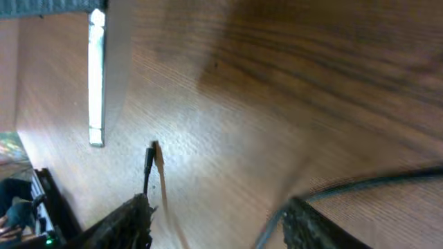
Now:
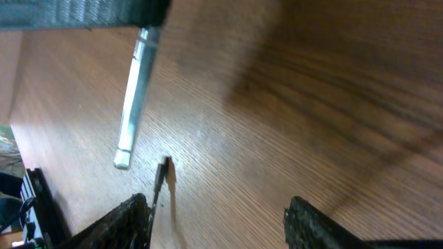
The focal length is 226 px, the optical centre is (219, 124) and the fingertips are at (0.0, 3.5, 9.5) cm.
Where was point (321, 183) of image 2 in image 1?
[285, 147]
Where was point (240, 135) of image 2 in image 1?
[214, 111]
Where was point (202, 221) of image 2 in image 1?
[189, 196]
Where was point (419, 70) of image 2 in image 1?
[359, 31]
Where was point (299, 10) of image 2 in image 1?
out of view
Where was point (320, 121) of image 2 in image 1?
[280, 88]
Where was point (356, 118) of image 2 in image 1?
[309, 81]
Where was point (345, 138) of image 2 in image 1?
[301, 101]
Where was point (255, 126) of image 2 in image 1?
[225, 102]
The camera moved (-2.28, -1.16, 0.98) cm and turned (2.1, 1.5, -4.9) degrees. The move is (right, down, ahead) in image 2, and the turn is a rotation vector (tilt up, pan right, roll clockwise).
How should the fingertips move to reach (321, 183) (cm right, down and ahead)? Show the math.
Match in image 1: (285, 147)
Lens distortion: small
With the camera's turn undone = (285, 147) rotated by (-2.1, -1.5, 4.9) degrees = (276, 161)
Parallax in x = 276 - 321 = -45 px
Pixels from centre = 276 - 219 = 57 px
Depth = (focal length * move right - pixels from centre * move ahead) / parallax = (226 * (-2.28) - 57 * 0.98) / (-45) = (-515.28 - 55.86) / (-45) = -571.14 / (-45) = 12.7 cm
Right of the camera = (x - centre x) * depth / focal length = (321 - 219) * 12.7 / 226 = 5.7 cm
Down from the camera = (y - centre y) * depth / focal length = (183 - 124) * 12.7 / 226 = 3.3 cm
From the fingertips = (right, down, depth) - fingertips = (5.7, 3.3, 12.7) - (0.0, 3.5, 9.5) = (5.7, -0.2, 3.2) cm
Would closing now pinch that exact spot? no
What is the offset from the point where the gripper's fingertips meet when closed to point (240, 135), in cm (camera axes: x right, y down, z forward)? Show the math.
Match in image 1: (214, 111)
Lens distortion: small
With the camera's turn undone = (214, 111) rotated by (-2.1, -1.5, 4.9) degrees = (209, 119)
Parallax in x = 209 - 240 = -31 px
Pixels from centre = 209 - 219 = -10 px
Depth = (focal length * move right - pixels from centre * move ahead) / parallax = (226 * (-2.28) - (-10) * 0.98) / (-31) = (-515.28 - (-9.8)) / (-31) = -505.48 / (-31) = 16.3 cm
Right of the camera = (x - centre x) * depth / focal length = (240 - 219) * 16.3 / 226 = 1.5 cm
Down from the camera = (y - centre y) * depth / focal length = (135 - 124) * 16.3 / 226 = 0.8 cm
From the fingertips = (right, down, depth) - fingertips = (1.5, 0.8, 16.3) - (0.0, 3.5, 9.5) = (1.5, -2.7, 6.8) cm
Would closing now pinch that exact spot? no
